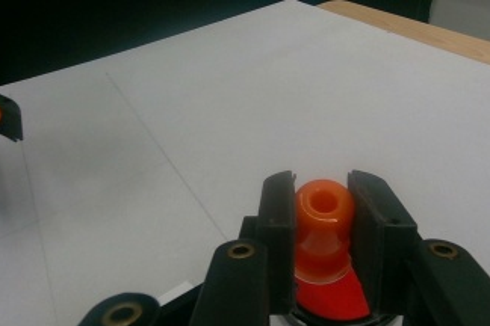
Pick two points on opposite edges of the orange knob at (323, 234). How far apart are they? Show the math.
True size ≈ 3.1 cm
Edge pixels: (323, 283), (325, 180)
Size in pixels = √((325 − 323)² + (283 − 180)²) = 103 px
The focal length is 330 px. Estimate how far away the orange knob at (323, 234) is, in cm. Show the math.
Distance from the camera = focal length × true size ÷ size in pixels = 330 × 3.1 ÷ 103 = 9.9 cm
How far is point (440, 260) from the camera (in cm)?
6.8
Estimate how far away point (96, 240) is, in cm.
19.8
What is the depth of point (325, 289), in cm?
15.0
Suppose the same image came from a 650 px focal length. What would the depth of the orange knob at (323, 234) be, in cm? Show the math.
Distance from the camera = focal length × true size ÷ size in pixels = 650 × 3.1 ÷ 103 = 19.6 cm
